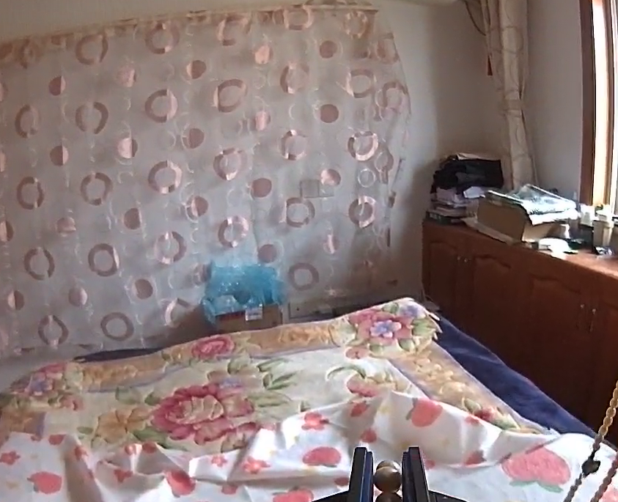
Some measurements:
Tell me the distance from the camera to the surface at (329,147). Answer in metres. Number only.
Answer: 2.11
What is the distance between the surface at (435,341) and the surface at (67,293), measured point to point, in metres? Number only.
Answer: 1.60
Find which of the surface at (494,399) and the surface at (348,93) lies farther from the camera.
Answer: surface at (348,93)
